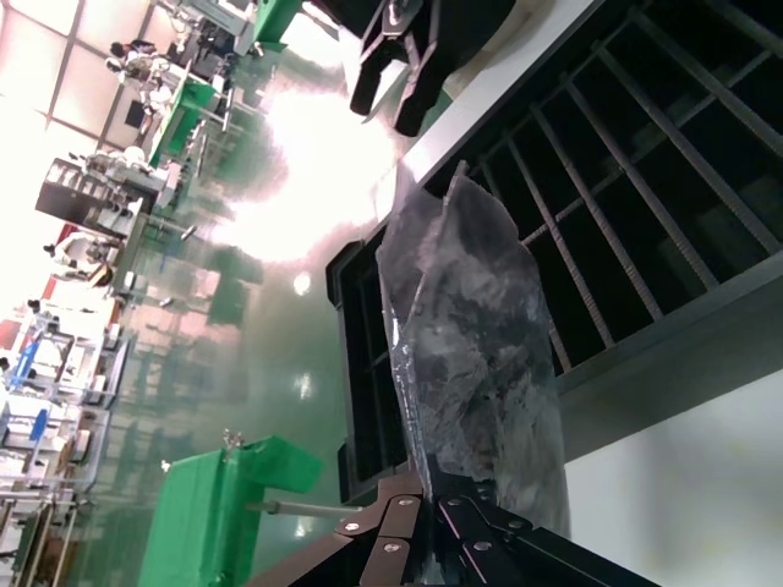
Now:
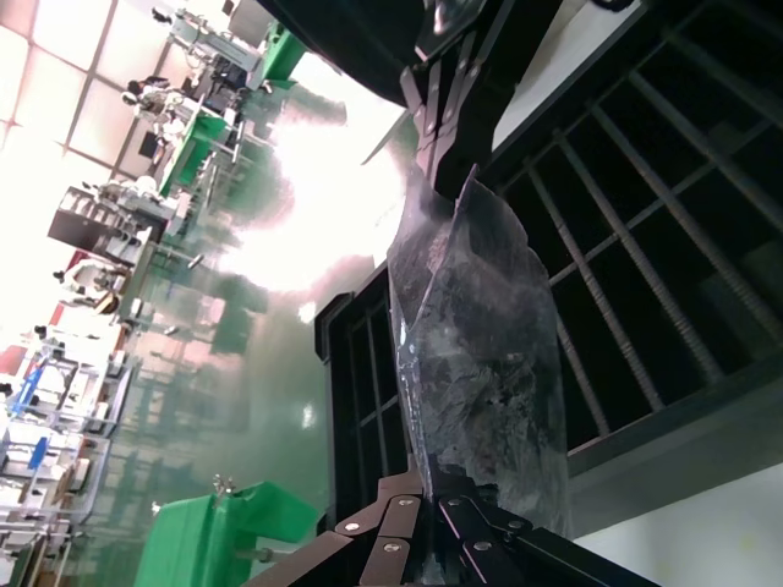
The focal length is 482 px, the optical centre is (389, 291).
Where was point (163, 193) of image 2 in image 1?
[152, 164]
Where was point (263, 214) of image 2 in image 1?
[256, 183]
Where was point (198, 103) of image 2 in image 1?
[185, 69]
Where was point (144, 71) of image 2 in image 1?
[128, 35]
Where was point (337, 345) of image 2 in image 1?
[348, 292]
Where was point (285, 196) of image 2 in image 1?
[278, 164]
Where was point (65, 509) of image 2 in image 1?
[68, 478]
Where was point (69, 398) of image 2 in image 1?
[66, 371]
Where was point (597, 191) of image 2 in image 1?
[602, 130]
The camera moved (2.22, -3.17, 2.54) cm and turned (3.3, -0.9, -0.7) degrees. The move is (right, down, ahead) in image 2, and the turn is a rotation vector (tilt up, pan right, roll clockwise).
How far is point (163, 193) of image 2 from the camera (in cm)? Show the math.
Same point in image 1: (152, 164)
Lens distortion: small
With the camera's turn undone = (152, 164) rotated by (-3.3, 0.9, 0.7) degrees = (166, 191)
Disparity in x = 166 - 163 = 3 px, too small to triangulate
Estimated depth ≈ 680.2 cm
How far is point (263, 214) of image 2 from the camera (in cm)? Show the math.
Same point in image 1: (256, 183)
Lens distortion: small
With the camera's turn undone = (256, 183) rotated by (-3.3, 0.9, 0.7) degrees = (267, 211)
Disparity in x = 267 - 263 = 4 px, too small to triangulate
Estimated depth ≈ 454.8 cm
